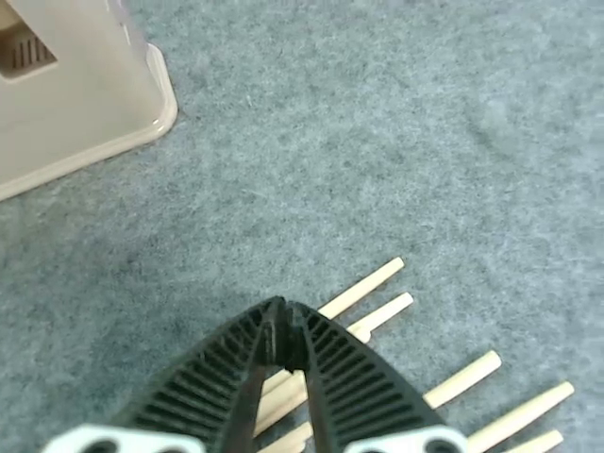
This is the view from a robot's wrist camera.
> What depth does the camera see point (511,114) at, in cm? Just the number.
19.7
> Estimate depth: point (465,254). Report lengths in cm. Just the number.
17.2
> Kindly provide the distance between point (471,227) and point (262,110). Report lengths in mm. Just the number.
116
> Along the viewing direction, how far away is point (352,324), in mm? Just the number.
166
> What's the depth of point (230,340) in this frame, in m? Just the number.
0.103
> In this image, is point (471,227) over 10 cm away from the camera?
yes
